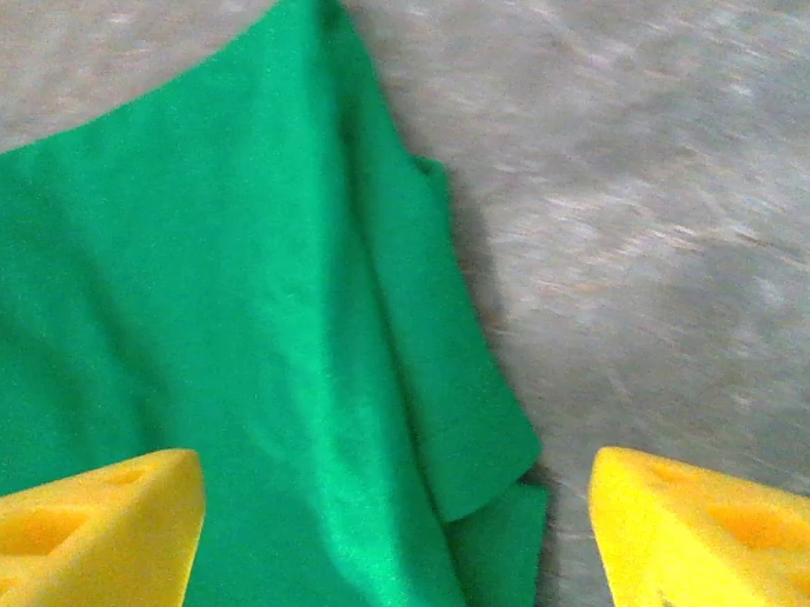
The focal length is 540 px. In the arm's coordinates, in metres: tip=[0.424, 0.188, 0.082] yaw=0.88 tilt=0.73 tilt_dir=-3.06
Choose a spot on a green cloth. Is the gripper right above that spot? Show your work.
Green cloth: pixel (211, 269)
Spot straight below the gripper: (509, 413)
Gap right in the picture ≈ -0.103 m
Gap up in the picture ≈ 0.040 m
Picture right, in the arm's axes = (cos(yaw), sin(yaw)) = (cos(0.88), sin(0.88)) = (0.637, 0.771)
Picture up, in the arm's axes = (-sin(yaw), cos(yaw)) = (-0.771, 0.637)
Move = gap right × picture right + gap up × picture up = -0.103 × (0.637, 0.771) + 0.040 × (-0.771, 0.637) = (-0.096, -0.054) m
Target = tip + move = (0.424, 0.188) + (-0.096, -0.054) = (0.328, 0.134) m
Length of the move = √((-0.096)² + (-0.054)²) = 0.110 m
Lined up (within 0.02 m)? 0.110 ≥ 0.02, so no
